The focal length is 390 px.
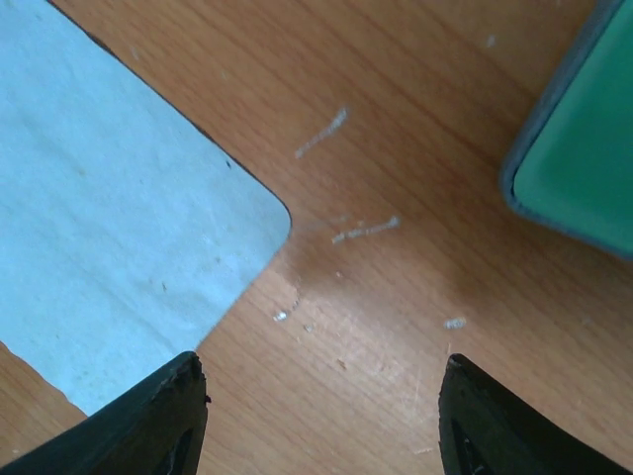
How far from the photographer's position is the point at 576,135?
8.7 centimetres

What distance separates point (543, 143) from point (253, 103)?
0.244 ft

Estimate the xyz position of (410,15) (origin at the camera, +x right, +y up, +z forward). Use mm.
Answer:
(23, 54, 94)

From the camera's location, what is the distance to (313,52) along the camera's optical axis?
0.335ft

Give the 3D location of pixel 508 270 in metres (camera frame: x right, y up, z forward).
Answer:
(0.053, -0.010, 0.105)

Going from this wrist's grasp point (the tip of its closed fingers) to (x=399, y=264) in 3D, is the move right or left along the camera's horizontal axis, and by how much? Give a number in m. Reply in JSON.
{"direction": "right", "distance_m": 0.023}

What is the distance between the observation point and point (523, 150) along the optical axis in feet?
0.269

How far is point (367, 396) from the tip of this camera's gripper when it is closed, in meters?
0.042

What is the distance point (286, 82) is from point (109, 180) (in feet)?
0.229

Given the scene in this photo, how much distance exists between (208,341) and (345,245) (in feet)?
0.209

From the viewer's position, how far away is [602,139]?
8.7cm

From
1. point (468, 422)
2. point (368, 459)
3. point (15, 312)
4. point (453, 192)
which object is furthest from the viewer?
point (15, 312)

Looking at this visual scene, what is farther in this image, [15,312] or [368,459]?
[15,312]

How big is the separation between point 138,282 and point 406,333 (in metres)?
0.095

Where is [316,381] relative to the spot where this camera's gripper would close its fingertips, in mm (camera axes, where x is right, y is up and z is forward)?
(-1, -17, 36)

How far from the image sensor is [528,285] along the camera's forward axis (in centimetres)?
10.5

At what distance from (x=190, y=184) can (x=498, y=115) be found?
0.090 meters

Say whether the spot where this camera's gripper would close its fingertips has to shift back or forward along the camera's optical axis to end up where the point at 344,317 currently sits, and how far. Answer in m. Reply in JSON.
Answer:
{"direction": "forward", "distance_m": 0.027}

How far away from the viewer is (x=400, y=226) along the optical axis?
109mm

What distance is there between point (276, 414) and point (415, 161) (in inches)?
3.98

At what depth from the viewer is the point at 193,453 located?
0.086 metres

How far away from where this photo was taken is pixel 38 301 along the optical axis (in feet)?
0.507

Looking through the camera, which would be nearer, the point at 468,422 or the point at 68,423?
the point at 468,422

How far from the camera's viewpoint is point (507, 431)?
0.061 meters

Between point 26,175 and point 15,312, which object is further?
point 15,312

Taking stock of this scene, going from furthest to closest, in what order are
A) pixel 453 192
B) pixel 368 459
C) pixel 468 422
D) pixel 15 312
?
pixel 15 312, pixel 368 459, pixel 453 192, pixel 468 422

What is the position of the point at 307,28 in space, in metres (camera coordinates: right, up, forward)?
(-0.002, 0.054, 0.101)
